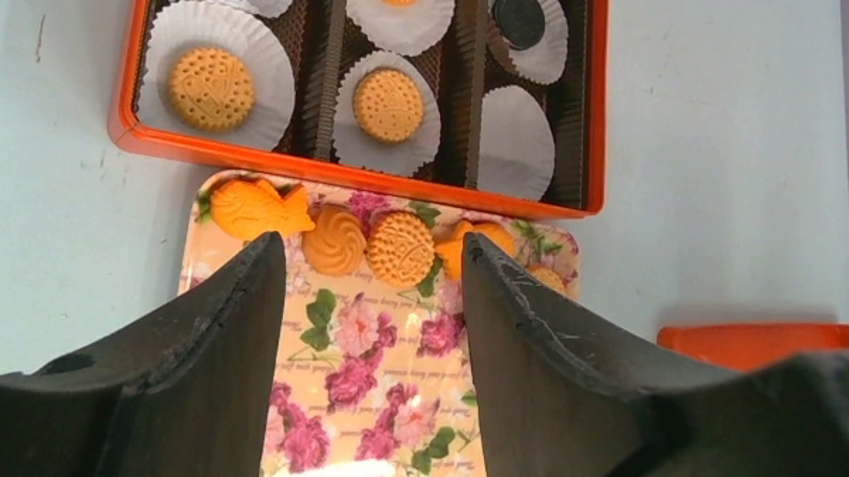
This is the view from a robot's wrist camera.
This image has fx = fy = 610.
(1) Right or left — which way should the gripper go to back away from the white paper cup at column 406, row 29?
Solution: left
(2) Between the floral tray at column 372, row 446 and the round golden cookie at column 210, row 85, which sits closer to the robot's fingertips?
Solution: round golden cookie
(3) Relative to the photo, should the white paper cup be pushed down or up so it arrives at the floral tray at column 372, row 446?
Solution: down
